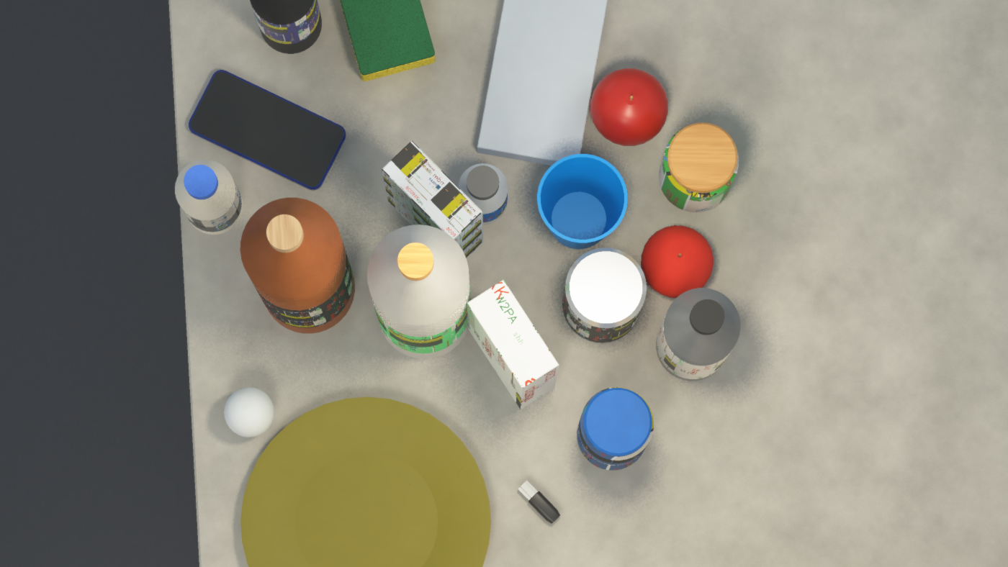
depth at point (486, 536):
8.5 feet
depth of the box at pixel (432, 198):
8.2 feet
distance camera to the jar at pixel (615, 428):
8.2 feet
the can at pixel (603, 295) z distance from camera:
8.3 feet
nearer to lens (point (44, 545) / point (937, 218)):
point (937, 218)
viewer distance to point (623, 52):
8.8 feet
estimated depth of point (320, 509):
8.6 feet
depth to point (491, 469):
8.6 feet
